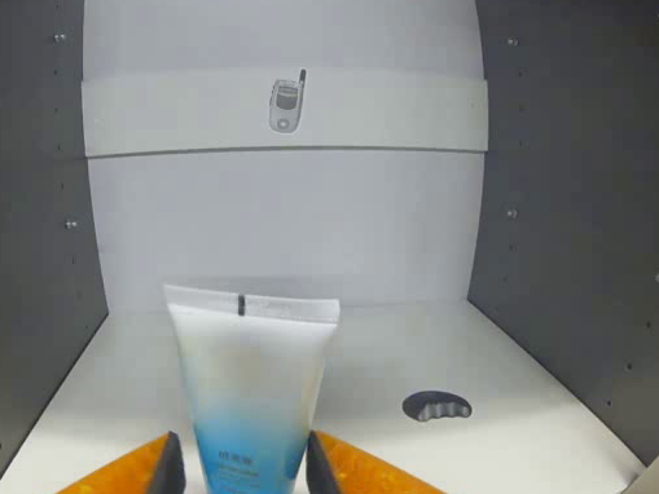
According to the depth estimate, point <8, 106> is 0.172 metres from the camera.
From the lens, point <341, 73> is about 0.317 metres away.
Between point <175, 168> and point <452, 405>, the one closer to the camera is point <452, 405>.
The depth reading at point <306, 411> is 0.111 metres.
